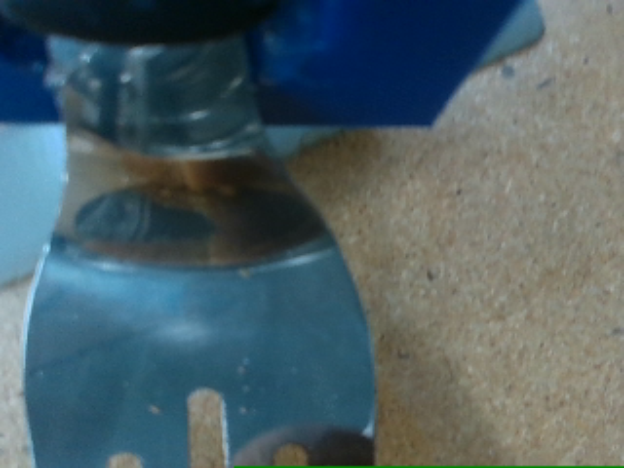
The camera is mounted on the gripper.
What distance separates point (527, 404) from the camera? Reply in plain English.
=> Roughly 16.8 cm.
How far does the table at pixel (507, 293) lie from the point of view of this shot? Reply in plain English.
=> Roughly 16.6 cm from the viewpoint.
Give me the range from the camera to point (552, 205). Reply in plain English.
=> Somewhere near 16.6 cm.
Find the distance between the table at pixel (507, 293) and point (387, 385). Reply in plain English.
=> 4.2 cm
